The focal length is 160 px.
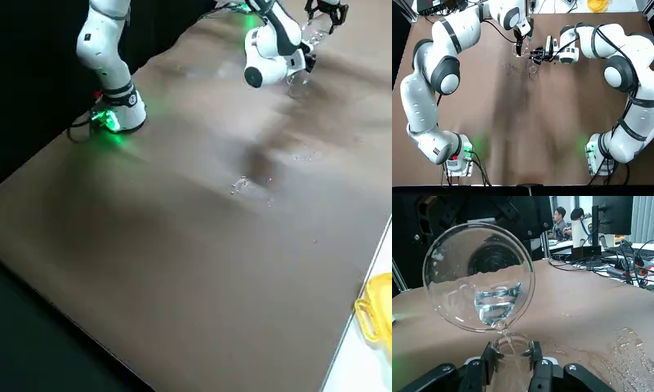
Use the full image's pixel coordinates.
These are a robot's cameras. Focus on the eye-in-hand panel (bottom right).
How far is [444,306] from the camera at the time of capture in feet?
0.692

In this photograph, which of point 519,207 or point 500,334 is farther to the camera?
point 500,334

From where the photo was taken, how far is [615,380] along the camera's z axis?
26.1 cm

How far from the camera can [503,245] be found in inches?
8.07

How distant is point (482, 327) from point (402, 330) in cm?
55.6

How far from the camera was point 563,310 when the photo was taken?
0.507 metres

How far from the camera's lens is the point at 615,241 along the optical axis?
138.0 cm

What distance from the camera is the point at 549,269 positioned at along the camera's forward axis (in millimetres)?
1024

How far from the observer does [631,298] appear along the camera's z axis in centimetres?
50.1

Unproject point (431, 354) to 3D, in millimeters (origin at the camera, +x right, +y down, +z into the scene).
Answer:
(-243, 158, 416)

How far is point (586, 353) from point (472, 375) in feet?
0.963

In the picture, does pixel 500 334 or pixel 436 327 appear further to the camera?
pixel 436 327

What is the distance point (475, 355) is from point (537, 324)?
18.7 centimetres

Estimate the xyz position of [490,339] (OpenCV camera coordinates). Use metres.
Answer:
(-0.091, 0.123, 0.430)

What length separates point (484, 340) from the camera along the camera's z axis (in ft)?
1.411

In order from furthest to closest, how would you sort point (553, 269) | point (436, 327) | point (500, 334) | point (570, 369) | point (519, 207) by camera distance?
point (553, 269), point (436, 327), point (500, 334), point (519, 207), point (570, 369)

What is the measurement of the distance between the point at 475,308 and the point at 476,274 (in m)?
0.047
